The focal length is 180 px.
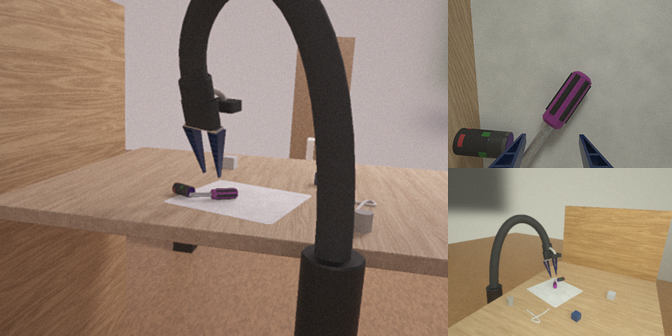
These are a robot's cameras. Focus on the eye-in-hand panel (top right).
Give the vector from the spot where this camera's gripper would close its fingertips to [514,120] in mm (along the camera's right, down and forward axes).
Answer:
(-44, -1, 60)

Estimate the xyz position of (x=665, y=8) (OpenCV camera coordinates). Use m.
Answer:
(0.122, -0.087, 0.203)

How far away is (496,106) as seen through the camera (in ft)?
0.632

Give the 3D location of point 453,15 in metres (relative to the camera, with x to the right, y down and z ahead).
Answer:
(-0.128, -0.082, 0.211)

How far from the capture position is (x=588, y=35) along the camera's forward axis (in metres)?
0.201

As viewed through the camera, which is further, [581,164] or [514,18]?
[514,18]

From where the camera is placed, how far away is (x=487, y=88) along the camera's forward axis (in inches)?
7.71

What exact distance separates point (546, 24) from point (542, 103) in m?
0.092

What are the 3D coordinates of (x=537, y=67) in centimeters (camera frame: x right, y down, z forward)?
(-2.5, -1.8, 19.8)

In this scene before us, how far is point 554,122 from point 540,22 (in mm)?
118

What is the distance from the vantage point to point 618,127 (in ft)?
0.607

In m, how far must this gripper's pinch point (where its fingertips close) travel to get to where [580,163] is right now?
0.071

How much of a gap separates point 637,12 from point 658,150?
153 mm

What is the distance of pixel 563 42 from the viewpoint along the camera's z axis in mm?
201

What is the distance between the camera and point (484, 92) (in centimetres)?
19.5

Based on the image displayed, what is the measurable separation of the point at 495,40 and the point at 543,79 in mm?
74

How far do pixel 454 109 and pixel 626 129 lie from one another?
0.616 feet

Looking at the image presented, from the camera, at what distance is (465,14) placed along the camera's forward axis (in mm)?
210

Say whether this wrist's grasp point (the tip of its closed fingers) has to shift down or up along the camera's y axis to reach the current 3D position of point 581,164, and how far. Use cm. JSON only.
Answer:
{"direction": "down", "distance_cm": 4.2}

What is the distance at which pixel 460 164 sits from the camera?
0.185 meters

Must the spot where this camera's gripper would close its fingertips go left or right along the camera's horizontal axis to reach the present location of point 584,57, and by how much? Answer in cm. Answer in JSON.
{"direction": "right", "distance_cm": 3.3}

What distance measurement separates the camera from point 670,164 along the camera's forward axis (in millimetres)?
178

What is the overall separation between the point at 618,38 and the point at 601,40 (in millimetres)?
19

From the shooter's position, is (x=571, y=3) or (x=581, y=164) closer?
(x=581, y=164)
